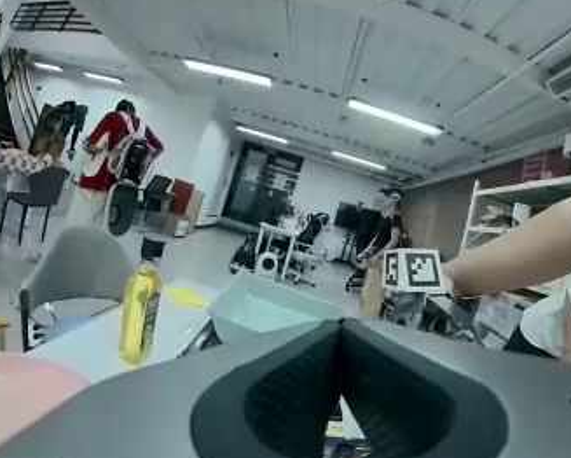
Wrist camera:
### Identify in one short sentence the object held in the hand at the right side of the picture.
It is a white cube with black square marker patterns on it.

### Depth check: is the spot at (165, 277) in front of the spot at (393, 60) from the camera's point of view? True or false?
false

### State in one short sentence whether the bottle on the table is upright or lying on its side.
The bottle is upright.

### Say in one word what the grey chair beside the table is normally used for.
Sitting

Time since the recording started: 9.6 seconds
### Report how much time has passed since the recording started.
9.6 seconds

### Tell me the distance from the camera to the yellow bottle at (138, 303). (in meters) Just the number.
0.40

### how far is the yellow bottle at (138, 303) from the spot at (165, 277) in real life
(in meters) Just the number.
2.93

